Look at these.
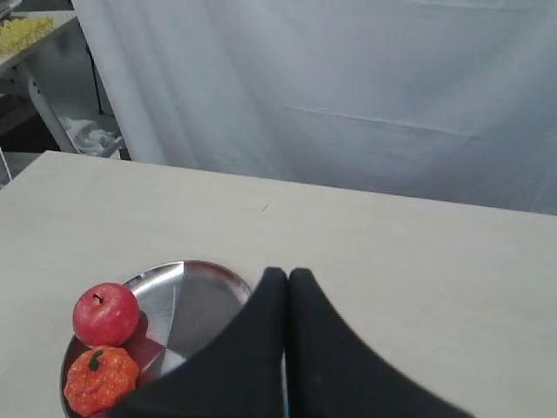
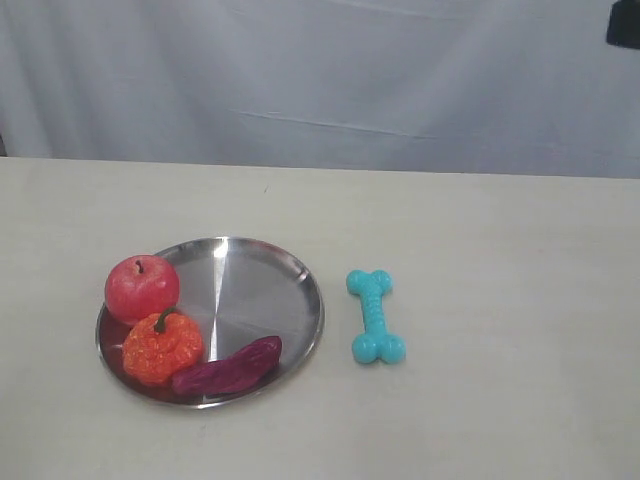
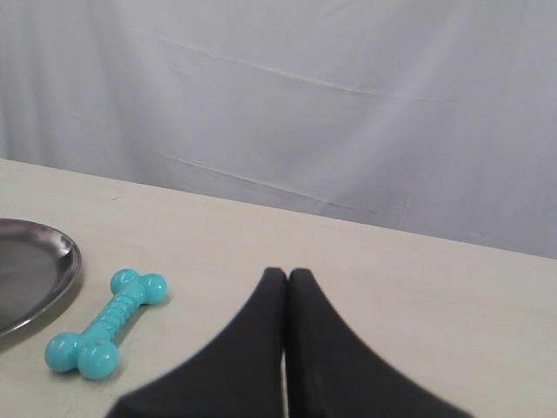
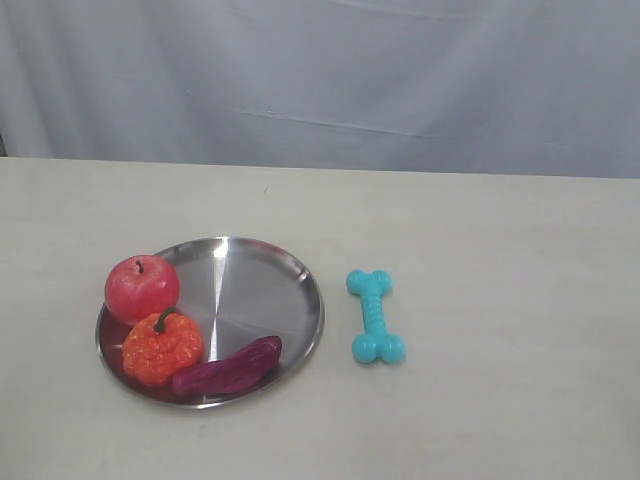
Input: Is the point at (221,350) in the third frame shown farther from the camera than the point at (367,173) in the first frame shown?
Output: no
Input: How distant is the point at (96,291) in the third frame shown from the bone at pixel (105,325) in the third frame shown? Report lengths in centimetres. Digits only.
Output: 9.3
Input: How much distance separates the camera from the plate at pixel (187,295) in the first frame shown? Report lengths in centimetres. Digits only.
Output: 62.8
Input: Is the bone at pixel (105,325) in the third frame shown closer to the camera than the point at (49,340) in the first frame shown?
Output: yes
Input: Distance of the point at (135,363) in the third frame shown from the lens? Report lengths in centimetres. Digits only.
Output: 38.4
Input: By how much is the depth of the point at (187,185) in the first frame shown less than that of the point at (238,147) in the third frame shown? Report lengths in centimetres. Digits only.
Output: 26.0
